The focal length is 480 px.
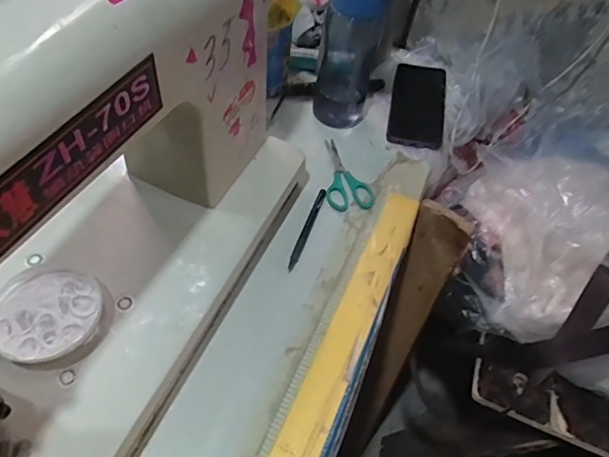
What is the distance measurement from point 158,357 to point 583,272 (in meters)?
0.532

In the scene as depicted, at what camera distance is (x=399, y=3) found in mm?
738

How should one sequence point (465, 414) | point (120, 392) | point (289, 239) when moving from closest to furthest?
point (120, 392) < point (289, 239) < point (465, 414)

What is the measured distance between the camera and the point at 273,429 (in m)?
0.436

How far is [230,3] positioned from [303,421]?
14.31 inches

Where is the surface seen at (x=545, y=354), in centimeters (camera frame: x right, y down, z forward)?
(30.8, 16.1, 61.5)

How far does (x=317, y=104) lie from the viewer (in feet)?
2.274

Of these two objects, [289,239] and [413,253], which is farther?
[413,253]

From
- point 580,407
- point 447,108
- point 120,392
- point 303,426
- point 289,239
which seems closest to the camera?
point 120,392

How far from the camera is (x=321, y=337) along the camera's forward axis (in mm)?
496

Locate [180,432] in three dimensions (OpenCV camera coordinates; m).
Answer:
(-0.109, 0.180, 0.426)

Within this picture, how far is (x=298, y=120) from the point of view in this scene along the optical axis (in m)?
0.685

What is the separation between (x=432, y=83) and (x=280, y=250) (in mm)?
389

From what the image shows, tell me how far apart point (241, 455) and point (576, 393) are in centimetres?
47.4

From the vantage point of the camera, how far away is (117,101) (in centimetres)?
30.3

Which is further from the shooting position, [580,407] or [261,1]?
[580,407]

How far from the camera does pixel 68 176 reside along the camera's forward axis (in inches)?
11.36

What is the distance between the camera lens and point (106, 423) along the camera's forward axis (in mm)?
378

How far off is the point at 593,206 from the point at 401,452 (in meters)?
0.681

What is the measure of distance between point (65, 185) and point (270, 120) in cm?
42.2

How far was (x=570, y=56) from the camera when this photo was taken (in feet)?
2.374

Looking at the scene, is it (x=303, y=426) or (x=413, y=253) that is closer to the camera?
(x=303, y=426)

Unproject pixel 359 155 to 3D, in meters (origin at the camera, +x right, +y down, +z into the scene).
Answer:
(0.074, -0.099, 0.653)
